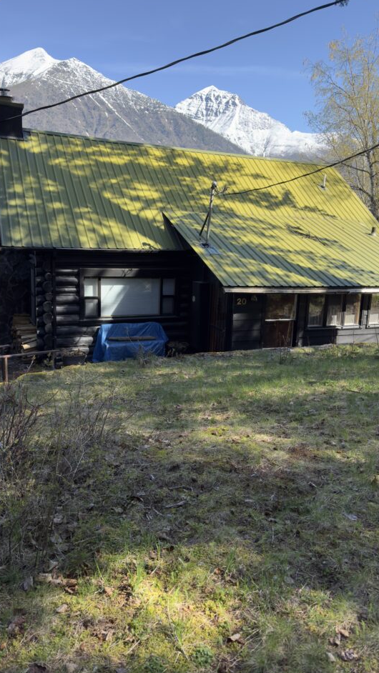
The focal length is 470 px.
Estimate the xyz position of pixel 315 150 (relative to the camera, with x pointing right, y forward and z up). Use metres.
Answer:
(12.87, 47.53, 19.02)

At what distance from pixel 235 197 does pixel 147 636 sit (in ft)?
56.8

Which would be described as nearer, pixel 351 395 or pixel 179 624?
pixel 179 624

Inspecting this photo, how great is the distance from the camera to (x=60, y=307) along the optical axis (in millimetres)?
14448

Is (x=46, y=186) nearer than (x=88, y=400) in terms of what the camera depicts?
No

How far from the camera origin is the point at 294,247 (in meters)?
16.7

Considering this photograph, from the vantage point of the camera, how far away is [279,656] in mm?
3388

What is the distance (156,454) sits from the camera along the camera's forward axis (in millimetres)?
6491

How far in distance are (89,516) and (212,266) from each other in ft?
32.8

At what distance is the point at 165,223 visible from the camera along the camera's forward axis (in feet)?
52.9

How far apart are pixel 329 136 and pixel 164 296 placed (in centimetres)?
2701

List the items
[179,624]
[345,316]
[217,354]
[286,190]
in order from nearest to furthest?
[179,624] < [217,354] < [345,316] < [286,190]

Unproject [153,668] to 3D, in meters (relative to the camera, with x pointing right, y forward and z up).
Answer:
(-0.25, 3.30, -2.29)

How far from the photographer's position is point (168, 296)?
52.2ft

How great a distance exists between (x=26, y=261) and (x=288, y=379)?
1085 cm

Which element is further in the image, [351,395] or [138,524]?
[351,395]

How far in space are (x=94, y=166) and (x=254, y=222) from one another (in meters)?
6.26

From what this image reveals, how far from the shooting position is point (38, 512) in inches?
182

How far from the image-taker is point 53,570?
423 cm

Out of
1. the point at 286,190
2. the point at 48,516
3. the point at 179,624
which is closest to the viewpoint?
the point at 179,624

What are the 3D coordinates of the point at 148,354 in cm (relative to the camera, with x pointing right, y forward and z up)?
(-124, 1409, -52)

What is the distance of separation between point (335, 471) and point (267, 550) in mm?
1893

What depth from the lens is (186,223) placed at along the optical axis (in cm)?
1590
